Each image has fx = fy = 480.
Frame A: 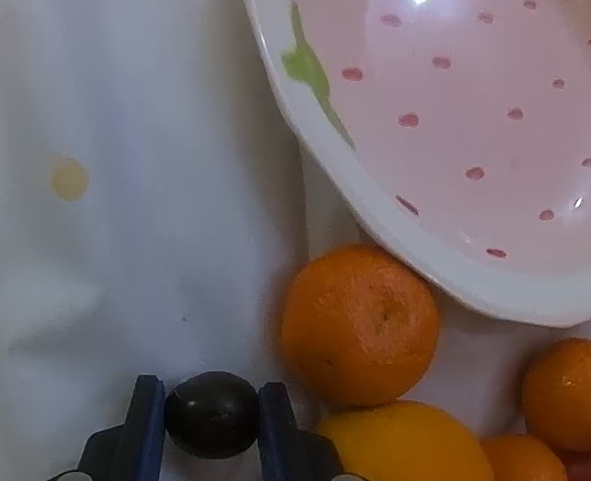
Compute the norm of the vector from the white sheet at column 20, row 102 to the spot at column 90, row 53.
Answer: 2.6 centimetres
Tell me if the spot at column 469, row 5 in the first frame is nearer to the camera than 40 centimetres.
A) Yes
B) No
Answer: A
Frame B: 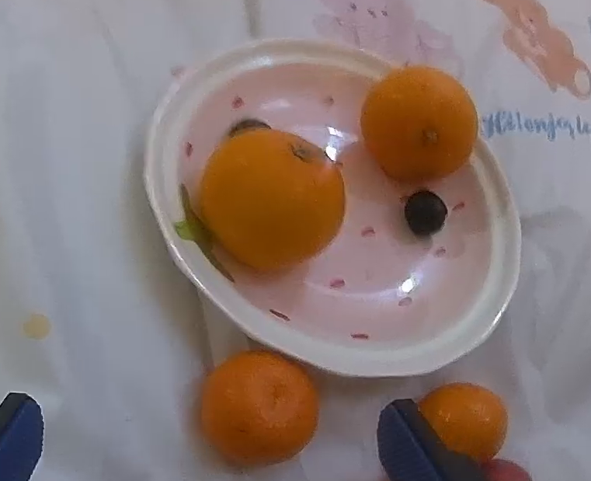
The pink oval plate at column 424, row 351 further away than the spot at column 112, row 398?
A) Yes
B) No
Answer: A
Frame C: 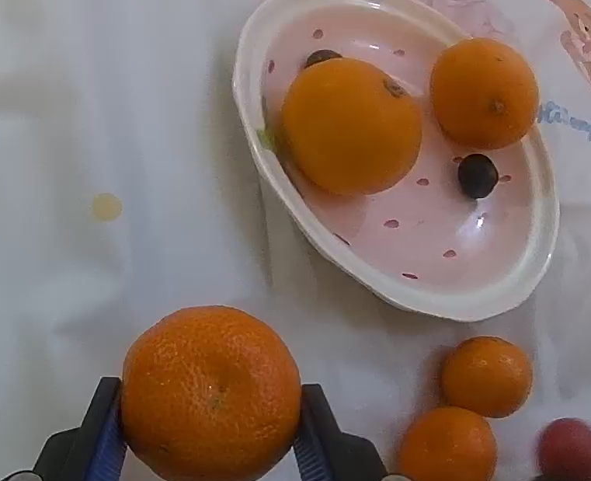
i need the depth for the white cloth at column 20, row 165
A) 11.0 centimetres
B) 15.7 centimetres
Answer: B
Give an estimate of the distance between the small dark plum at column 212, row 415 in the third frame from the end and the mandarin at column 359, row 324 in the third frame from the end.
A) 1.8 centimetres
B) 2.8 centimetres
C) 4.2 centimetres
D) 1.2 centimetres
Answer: C
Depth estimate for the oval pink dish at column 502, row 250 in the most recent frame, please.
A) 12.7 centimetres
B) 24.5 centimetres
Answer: B
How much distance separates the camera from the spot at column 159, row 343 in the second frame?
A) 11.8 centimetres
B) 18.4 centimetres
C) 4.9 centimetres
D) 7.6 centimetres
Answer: B
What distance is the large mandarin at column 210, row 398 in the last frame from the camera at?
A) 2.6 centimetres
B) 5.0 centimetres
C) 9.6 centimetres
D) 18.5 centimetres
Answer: C
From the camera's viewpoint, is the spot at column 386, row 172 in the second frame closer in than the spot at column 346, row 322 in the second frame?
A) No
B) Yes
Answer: A
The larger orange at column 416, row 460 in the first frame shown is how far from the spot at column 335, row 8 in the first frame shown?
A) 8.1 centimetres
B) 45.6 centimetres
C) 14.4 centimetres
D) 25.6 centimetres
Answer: C
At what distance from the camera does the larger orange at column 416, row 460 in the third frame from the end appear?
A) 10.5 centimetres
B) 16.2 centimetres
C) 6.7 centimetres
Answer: A
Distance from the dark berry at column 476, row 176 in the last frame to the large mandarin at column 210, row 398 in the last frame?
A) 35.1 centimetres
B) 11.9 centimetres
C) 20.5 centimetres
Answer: C
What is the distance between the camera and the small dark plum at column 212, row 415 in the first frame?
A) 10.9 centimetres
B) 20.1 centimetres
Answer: A
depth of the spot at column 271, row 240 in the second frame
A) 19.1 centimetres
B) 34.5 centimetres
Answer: A
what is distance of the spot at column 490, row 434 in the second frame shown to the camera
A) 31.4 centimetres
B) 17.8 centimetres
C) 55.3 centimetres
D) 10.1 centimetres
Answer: B
